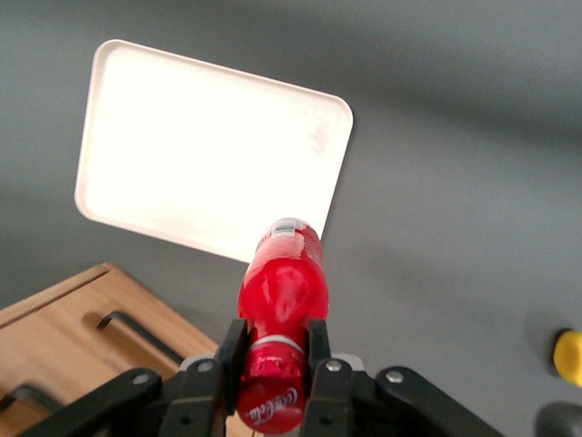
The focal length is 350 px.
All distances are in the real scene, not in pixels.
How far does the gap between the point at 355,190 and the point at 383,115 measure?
0.374ft

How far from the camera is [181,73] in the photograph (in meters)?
0.500

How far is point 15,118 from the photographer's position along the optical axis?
52.4 cm

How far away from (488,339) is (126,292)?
566mm

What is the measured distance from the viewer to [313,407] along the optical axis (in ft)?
0.269

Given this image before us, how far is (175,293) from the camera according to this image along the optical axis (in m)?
0.562

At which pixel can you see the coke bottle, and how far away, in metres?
[280,290], 0.165 metres

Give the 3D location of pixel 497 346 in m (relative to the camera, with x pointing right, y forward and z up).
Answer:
(0.321, 0.551, -0.203)

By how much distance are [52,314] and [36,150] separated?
273 millimetres

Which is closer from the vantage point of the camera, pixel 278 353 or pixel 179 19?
pixel 278 353

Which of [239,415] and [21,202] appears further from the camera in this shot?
[21,202]

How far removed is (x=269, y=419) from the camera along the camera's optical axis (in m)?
0.118

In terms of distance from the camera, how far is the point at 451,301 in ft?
1.777

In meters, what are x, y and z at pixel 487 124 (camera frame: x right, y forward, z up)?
(0.272, 0.492, 0.134)

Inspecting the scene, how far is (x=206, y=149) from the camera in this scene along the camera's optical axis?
0.517 metres

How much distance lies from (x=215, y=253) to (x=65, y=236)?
9.56 inches

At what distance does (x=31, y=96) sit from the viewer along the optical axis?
51.7cm

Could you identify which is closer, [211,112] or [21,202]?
[211,112]
